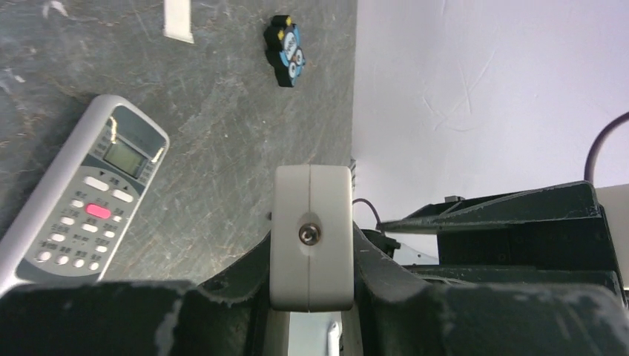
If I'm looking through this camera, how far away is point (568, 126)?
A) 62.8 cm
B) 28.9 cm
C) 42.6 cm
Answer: A
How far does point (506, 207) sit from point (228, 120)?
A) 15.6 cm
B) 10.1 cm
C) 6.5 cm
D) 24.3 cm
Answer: D
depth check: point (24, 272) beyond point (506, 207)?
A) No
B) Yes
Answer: A
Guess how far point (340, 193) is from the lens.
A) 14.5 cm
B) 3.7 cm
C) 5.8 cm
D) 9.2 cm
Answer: D
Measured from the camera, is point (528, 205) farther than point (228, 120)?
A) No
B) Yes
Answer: A
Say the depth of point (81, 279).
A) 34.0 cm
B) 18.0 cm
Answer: B
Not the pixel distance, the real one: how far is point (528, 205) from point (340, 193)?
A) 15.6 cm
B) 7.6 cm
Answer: A
